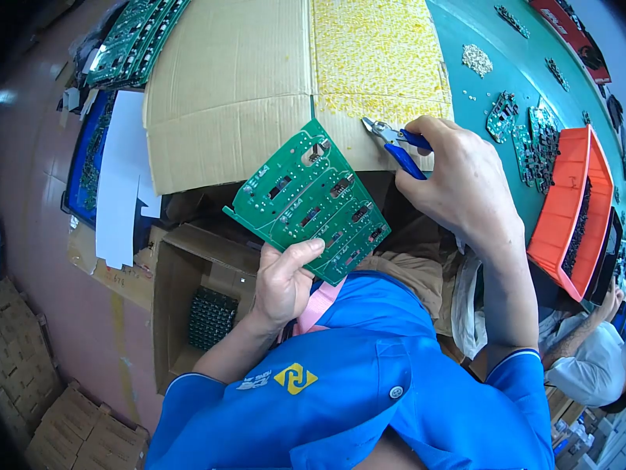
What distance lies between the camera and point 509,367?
174 millimetres

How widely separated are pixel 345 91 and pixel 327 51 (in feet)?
0.195

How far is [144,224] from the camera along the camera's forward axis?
584mm

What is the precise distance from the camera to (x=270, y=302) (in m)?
0.223

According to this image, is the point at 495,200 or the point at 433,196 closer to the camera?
the point at 495,200

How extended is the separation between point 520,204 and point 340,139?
0.982ft

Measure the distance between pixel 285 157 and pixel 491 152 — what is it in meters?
0.173

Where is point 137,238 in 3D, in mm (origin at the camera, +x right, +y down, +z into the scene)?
(-506, 0, 555)

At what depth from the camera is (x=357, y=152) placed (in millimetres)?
246

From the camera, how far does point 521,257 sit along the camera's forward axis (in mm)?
149

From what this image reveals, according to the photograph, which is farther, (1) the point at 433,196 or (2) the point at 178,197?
(2) the point at 178,197

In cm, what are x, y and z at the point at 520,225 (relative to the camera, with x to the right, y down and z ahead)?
(17.4, -1.2, 14.7)

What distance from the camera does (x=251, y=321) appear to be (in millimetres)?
250

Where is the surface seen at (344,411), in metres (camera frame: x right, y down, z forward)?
(0.019, 0.115, 0.126)

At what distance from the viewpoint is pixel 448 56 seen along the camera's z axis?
22.0cm

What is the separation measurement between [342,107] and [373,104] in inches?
1.38

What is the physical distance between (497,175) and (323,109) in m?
0.183

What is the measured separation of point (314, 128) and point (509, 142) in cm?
29.2

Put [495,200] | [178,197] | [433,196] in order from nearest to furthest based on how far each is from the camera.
[495,200] → [433,196] → [178,197]

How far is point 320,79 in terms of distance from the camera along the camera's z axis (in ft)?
0.740

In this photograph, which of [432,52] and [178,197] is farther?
[178,197]

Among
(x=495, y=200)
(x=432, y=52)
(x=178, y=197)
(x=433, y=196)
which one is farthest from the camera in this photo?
(x=178, y=197)

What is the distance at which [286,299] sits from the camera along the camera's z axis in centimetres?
22.6
